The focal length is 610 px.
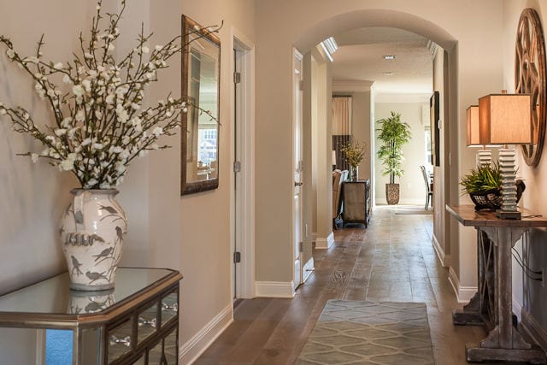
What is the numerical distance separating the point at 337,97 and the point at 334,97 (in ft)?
0.23

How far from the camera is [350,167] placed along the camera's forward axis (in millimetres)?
12945

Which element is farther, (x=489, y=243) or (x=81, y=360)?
(x=489, y=243)

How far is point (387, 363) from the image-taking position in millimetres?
3508

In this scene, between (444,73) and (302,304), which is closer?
(302,304)

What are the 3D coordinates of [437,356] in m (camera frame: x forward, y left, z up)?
(3.63, -0.98, -1.04)

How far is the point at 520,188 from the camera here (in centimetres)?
385

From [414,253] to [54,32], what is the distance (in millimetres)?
6269

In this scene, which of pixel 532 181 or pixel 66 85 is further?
pixel 532 181

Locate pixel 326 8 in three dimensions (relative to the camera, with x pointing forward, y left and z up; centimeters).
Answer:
(519, -46, 149)

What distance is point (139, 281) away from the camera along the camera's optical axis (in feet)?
6.50

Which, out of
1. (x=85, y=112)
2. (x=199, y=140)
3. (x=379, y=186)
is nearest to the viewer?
(x=85, y=112)

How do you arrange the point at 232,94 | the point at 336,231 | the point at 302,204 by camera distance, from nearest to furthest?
the point at 232,94, the point at 302,204, the point at 336,231

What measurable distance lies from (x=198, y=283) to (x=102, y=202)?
1.93m

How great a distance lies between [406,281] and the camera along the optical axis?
5938mm

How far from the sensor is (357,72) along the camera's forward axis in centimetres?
1148

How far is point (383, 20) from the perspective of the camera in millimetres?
5320

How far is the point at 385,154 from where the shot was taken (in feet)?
50.1

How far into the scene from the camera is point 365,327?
4293mm

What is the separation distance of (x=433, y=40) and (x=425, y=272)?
7.98 ft

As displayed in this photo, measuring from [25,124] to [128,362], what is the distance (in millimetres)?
828

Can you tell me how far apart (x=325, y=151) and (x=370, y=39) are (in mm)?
1596

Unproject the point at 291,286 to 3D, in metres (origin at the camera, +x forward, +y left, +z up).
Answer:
(5.26, -0.16, -0.90)
